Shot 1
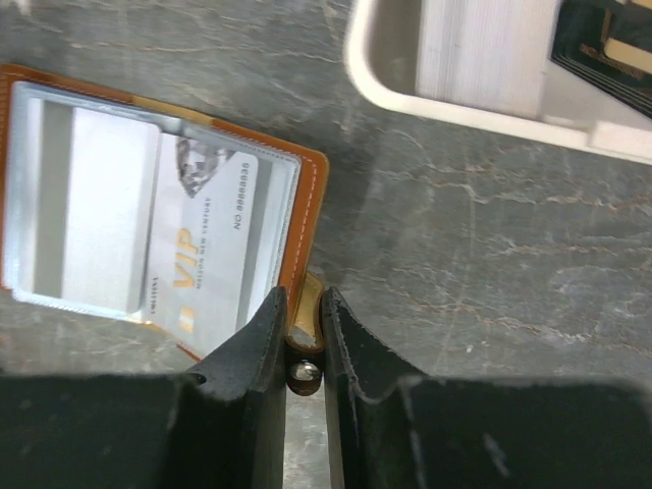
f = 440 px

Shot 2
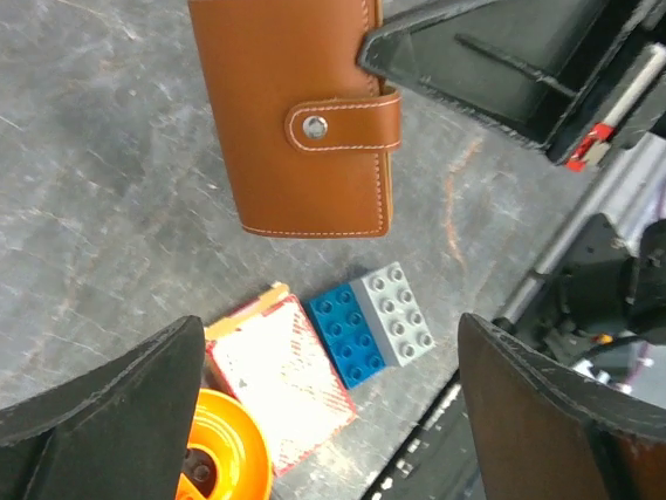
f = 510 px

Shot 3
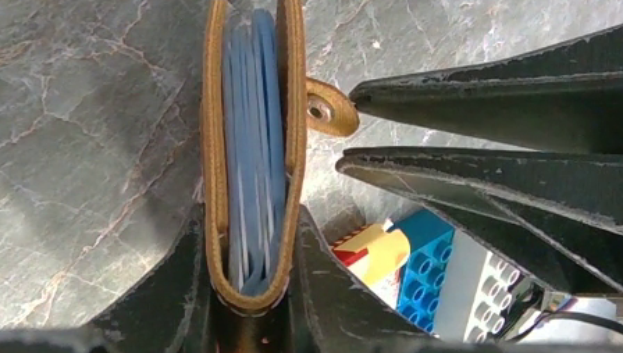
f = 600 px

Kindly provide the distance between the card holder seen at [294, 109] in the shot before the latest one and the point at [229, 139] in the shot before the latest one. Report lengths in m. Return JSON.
{"estimate_m": 0.035}

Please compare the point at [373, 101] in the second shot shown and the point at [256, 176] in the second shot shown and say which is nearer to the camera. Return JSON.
{"estimate": "point at [373, 101] in the second shot shown"}

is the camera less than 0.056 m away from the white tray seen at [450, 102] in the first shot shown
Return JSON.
{"estimate": false}

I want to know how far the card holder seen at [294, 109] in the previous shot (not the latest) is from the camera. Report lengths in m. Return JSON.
{"estimate_m": 0.199}

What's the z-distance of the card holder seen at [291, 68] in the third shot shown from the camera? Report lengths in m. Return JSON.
{"estimate_m": 0.115}

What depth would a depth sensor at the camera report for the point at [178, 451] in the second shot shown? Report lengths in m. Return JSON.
{"estimate_m": 0.122}

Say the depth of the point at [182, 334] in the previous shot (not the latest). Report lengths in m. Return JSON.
{"estimate_m": 0.127}

